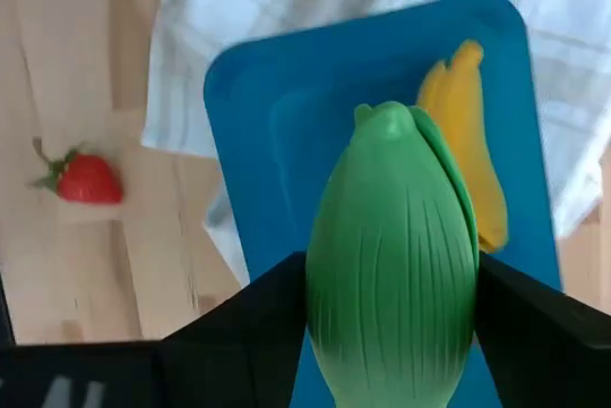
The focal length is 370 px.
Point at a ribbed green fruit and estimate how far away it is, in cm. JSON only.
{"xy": [392, 255], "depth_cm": 7.6}
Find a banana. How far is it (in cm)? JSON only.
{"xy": [468, 136], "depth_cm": 17.1}
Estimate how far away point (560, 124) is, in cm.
19.5
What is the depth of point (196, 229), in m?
0.238
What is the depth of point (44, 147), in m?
0.236
